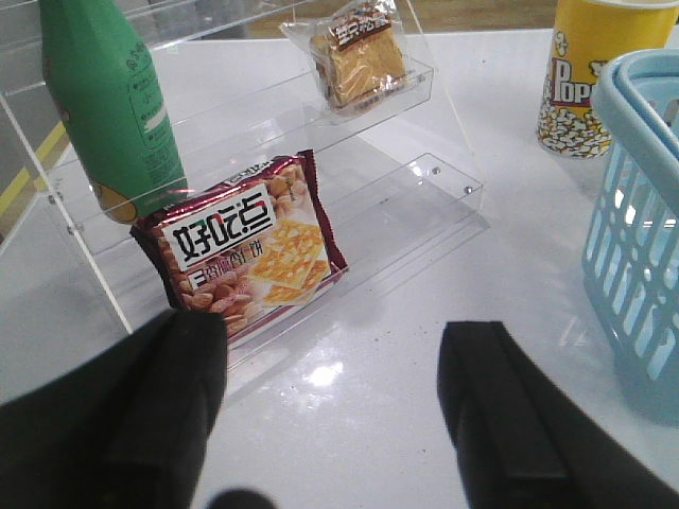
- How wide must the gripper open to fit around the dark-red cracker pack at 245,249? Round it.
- about 0.14 m
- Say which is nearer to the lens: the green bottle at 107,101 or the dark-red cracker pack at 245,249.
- the green bottle
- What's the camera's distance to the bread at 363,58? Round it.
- about 0.46 m
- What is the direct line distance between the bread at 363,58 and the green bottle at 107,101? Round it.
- about 0.23 m
